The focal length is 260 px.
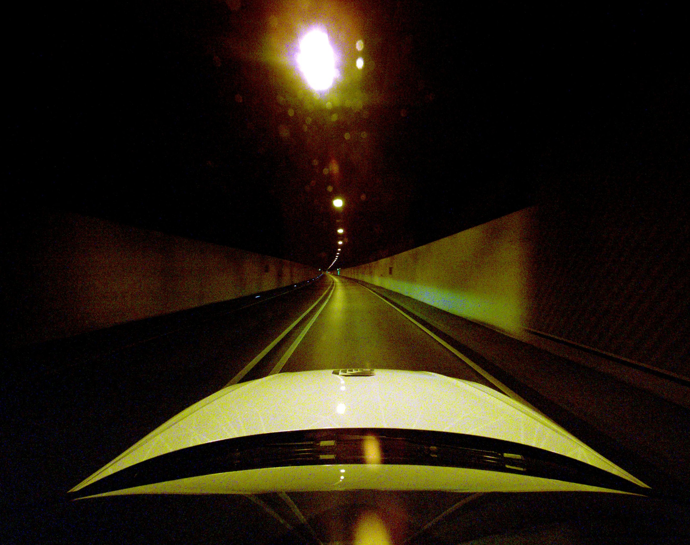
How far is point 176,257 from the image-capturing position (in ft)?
30.4

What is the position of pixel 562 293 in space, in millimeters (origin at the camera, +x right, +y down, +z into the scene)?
(3340, 354, 4066)

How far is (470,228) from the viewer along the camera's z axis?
7.30 meters

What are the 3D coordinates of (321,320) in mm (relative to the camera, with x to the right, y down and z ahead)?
(-903, 1545, 8252)

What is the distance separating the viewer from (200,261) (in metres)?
10.7

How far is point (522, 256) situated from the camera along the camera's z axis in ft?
16.7

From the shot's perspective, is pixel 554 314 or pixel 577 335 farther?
pixel 554 314

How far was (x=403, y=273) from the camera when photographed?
15.8 metres

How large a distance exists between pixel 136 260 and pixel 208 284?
405 cm

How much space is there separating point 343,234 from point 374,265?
7.38 meters

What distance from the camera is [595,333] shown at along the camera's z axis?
350cm

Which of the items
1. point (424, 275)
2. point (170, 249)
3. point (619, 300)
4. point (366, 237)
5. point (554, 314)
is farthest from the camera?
point (366, 237)

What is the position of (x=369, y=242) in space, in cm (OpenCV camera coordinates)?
(224, -322, 2904)

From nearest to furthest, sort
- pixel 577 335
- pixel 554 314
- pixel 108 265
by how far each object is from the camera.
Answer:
1. pixel 577 335
2. pixel 554 314
3. pixel 108 265

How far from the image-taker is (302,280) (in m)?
40.1

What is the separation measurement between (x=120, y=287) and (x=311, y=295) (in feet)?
35.4

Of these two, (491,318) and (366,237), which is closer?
(491,318)

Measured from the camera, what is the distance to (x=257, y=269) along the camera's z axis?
17.8 m

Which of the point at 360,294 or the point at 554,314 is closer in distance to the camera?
the point at 554,314

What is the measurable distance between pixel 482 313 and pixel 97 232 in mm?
9709

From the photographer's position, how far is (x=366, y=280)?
3609 centimetres

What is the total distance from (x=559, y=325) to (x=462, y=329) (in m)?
2.25

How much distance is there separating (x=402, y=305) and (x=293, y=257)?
22229 mm
